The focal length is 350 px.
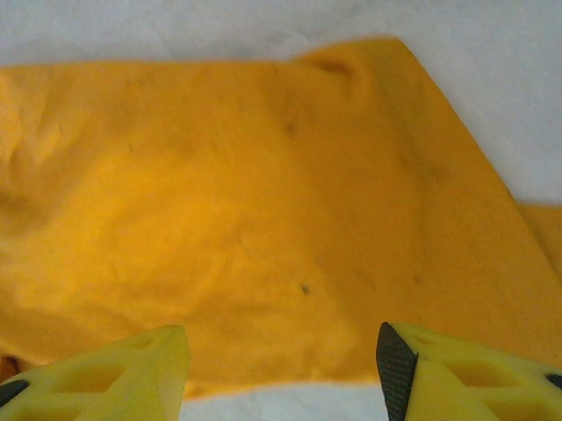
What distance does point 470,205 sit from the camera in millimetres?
147

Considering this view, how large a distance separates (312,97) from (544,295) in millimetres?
132

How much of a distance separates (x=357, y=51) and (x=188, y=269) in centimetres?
14.4

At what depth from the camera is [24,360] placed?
0.822 feet

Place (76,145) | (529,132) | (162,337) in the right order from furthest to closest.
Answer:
1. (76,145)
2. (529,132)
3. (162,337)

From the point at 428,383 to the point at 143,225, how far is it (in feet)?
0.579

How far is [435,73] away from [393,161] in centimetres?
3.9

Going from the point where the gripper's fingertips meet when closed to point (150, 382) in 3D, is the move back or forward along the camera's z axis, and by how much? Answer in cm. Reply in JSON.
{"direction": "back", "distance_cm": 2.4}

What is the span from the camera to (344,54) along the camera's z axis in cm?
14.9

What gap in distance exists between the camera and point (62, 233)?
220 millimetres

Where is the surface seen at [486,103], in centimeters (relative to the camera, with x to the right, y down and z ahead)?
(8.5, -4.4, 13.8)

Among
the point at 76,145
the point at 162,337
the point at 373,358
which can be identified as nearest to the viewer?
the point at 162,337

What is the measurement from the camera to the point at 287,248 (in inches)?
7.02

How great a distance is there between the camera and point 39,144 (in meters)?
0.206

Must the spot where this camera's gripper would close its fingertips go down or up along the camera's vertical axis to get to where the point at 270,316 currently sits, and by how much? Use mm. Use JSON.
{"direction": "down", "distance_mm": 23}

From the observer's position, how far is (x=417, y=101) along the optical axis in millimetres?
145

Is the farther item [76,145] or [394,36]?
[76,145]

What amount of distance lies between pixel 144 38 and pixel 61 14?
5.8 cm

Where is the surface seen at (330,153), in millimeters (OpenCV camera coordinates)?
(25, -27, 161)

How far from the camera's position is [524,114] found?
13.5 centimetres

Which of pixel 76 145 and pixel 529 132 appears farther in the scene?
pixel 76 145

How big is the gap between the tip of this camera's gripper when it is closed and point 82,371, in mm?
47

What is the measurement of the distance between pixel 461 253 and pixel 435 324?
37mm

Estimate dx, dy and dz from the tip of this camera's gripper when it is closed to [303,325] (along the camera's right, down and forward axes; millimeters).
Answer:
(13, 27, 93)

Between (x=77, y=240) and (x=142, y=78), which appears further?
(x=77, y=240)

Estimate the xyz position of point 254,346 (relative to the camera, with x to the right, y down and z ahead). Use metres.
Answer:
(-0.013, 0.078, 0.198)

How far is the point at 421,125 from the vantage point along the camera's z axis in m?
0.146
